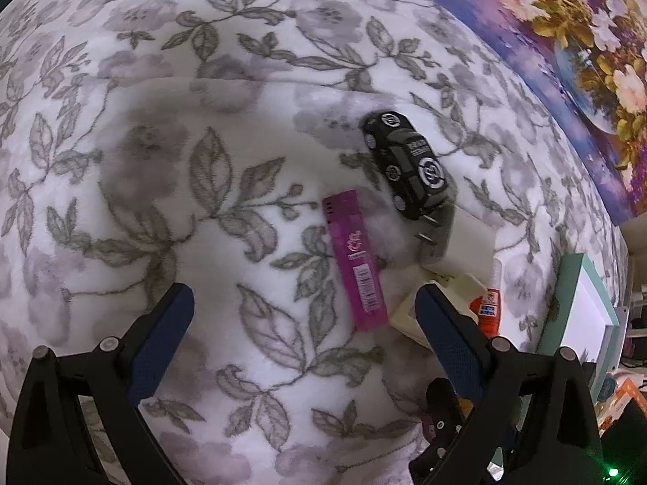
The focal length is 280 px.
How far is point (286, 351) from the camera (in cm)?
14.0
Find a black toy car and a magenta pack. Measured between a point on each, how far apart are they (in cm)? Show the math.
Black toy car: pixel (405, 158), depth: about 15.3 cm
Magenta pack: pixel (355, 256), depth: about 14.8 cm
Offset across the image: about 6.4 cm
Depth offset = 15.3 - 14.8 = 0.5 cm
Straight-line distance = sqrt(offset across the image^2 + depth offset^2) = sqrt(6.4^2 + 0.5^2) = 6.4 cm
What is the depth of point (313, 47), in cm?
18.7
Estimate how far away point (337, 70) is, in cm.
18.5
